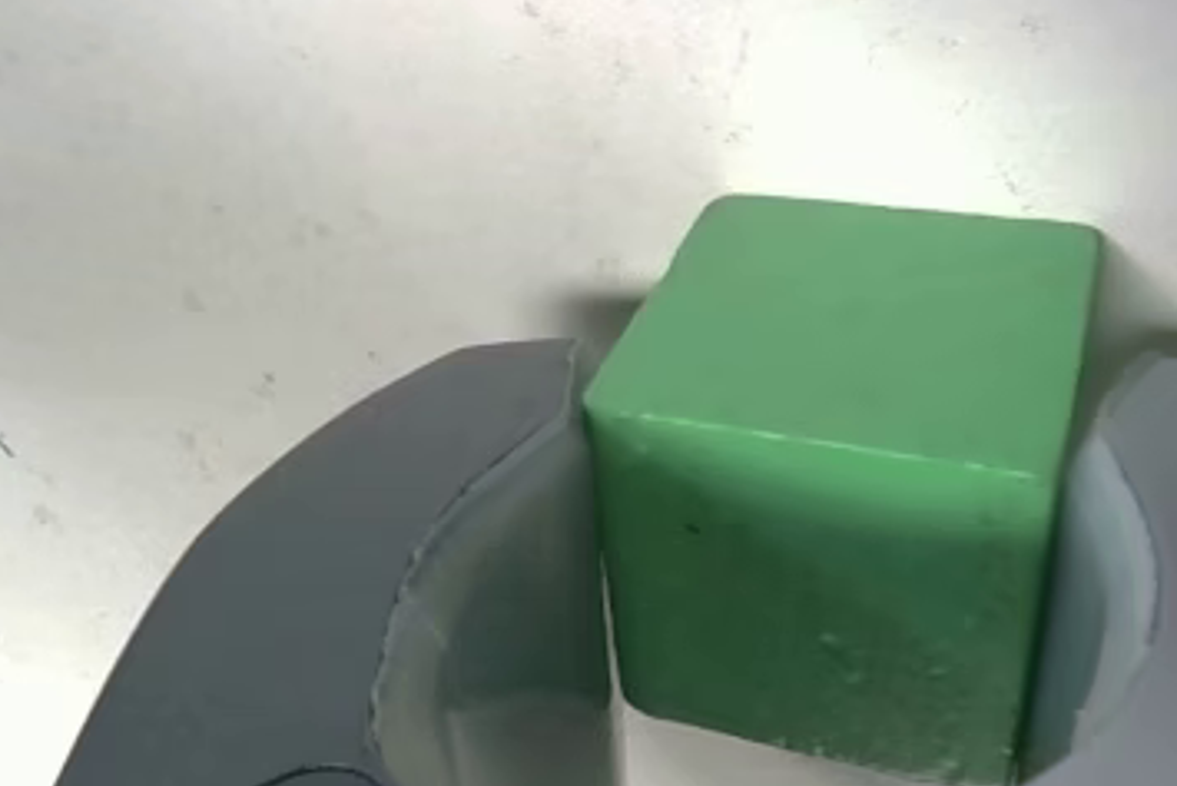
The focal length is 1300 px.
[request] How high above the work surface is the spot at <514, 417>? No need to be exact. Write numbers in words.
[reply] five centimetres
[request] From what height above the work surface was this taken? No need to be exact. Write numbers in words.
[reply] twelve centimetres
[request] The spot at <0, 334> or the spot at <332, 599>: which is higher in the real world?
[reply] the spot at <332, 599>
